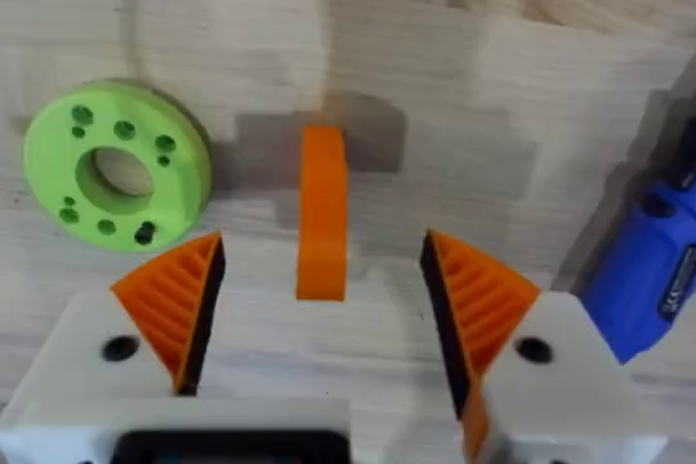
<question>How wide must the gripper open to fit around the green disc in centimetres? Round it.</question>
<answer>Around 8 cm across.</answer>
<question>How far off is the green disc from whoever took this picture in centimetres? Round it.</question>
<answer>Its depth is about 22 cm.</answer>
